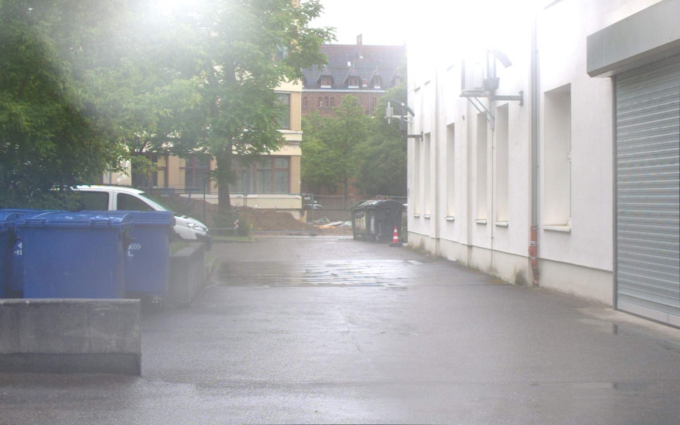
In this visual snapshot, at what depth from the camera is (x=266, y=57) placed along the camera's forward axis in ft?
149

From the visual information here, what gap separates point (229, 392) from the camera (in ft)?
29.4

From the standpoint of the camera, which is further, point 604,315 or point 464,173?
point 464,173

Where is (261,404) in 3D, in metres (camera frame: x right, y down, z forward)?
(-0.54, 1.39, 8.64)

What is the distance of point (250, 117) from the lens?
46.0 m

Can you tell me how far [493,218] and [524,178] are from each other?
3587 mm

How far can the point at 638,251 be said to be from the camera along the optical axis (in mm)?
16073

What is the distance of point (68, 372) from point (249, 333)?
496cm

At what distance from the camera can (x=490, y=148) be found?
2585 centimetres

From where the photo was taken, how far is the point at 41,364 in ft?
30.1

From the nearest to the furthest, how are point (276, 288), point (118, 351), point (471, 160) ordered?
point (118, 351) → point (276, 288) → point (471, 160)

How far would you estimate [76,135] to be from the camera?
837 inches

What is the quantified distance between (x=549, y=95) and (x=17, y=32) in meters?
8.89

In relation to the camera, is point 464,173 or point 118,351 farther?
point 464,173

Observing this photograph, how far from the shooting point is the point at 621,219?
16.7 metres

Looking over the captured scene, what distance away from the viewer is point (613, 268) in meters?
17.1

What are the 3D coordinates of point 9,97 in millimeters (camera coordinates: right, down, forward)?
(-4967, -1668, 18353)

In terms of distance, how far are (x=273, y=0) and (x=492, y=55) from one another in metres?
23.6

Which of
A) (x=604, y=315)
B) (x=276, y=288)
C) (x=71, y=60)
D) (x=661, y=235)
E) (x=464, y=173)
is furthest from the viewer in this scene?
(x=464, y=173)

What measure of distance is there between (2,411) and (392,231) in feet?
106

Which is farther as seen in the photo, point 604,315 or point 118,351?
point 604,315

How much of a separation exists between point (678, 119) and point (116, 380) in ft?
27.0

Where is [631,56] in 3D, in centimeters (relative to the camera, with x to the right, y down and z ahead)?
(368, -188, 1522)
